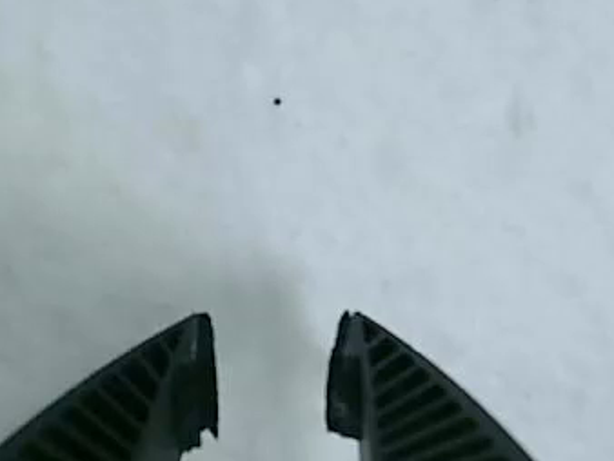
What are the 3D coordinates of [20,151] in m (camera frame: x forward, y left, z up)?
(0.135, 0.048, 0.013)

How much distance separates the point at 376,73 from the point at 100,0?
49mm

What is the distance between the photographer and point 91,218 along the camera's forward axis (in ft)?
0.46

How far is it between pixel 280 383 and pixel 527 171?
5.9 centimetres

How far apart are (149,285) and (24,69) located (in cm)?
4.2

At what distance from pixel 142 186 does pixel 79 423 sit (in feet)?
0.16

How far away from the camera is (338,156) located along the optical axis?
0.476ft

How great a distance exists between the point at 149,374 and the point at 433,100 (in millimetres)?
71

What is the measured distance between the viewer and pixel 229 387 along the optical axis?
5.77 inches

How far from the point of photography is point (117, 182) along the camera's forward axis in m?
0.14

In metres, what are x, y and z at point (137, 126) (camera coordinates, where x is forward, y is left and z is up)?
(0.138, 0.029, 0.018)

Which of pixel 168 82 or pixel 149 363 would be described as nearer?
pixel 149 363

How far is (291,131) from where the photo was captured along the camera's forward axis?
14.3 centimetres

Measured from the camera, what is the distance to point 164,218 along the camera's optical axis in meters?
0.14

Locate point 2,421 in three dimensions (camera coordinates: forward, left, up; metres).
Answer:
(0.139, 0.053, -0.033)

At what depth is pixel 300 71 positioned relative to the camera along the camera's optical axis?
142 mm

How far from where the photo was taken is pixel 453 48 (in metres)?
0.15

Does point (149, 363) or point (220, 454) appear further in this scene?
point (220, 454)

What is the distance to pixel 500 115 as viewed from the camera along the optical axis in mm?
149

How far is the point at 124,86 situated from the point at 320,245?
0.04 metres
